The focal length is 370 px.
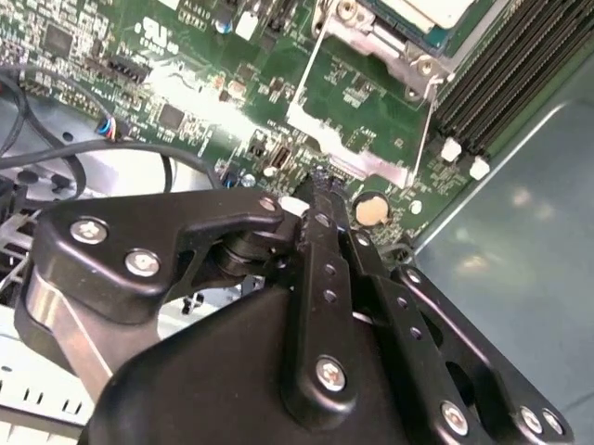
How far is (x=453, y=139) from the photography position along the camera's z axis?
18.4cm

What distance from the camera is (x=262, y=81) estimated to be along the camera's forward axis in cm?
18.1

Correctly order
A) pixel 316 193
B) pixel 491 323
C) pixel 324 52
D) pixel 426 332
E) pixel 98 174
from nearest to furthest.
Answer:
pixel 426 332, pixel 316 193, pixel 324 52, pixel 98 174, pixel 491 323

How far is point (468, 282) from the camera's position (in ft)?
0.796

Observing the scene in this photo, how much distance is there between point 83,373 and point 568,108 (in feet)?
0.723

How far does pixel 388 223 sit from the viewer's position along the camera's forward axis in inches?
8.87

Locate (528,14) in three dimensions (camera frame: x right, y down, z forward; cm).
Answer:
(10.6, -9.4, 16.5)

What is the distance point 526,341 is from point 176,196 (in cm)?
29.6

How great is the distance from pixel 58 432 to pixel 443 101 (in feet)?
0.890

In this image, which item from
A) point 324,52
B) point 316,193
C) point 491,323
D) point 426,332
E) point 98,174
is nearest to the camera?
point 426,332

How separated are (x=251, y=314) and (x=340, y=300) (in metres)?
0.021

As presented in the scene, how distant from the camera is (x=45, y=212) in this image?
68 mm

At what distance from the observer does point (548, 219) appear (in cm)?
21.5

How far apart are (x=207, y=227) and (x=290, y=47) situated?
0.118 m

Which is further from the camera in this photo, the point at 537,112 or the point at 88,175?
the point at 88,175

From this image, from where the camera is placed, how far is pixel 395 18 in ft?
0.532

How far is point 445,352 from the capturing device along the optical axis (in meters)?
0.102

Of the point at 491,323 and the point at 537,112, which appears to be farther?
the point at 491,323

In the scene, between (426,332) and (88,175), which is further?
(88,175)

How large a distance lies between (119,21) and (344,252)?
0.477 feet

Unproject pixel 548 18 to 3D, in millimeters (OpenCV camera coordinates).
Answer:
(116, -93, 166)

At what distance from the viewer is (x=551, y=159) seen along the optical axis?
18.7 centimetres

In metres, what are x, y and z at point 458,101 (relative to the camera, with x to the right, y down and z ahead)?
(0.083, -0.060, 0.185)
